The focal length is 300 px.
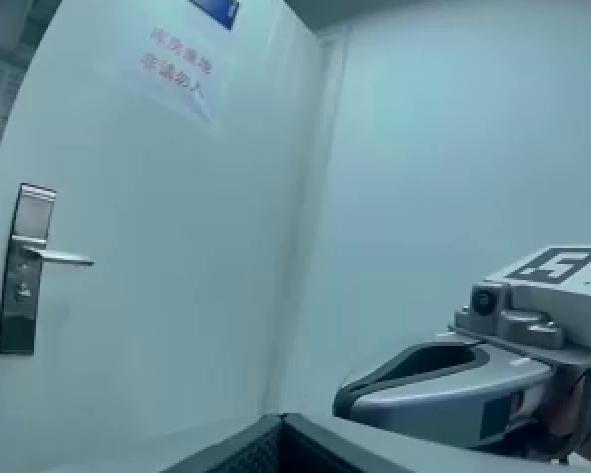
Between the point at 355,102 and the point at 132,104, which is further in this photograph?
the point at 355,102

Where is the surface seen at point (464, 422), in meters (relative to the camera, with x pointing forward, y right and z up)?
(0.090, 0.063, -0.066)

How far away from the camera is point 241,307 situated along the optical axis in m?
0.917

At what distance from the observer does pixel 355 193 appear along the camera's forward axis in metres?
1.022

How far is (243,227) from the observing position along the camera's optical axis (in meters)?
0.910

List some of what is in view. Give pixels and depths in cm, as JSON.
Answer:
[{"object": "lock plate", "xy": [24, 271], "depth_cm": 46.0}]

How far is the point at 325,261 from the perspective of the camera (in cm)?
103.1

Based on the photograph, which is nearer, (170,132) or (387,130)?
(170,132)

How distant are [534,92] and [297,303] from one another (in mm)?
1050

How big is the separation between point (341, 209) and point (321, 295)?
30.4 centimetres

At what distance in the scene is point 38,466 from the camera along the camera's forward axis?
0.433m

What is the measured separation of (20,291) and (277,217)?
758mm

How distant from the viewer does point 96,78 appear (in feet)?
1.818

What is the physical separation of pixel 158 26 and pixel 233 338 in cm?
90.6

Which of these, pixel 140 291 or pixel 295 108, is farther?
pixel 295 108

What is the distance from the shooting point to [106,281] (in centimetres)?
60.0

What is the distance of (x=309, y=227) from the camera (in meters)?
1.084

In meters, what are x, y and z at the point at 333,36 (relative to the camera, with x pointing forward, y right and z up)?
(1.192, 0.167, 0.864)
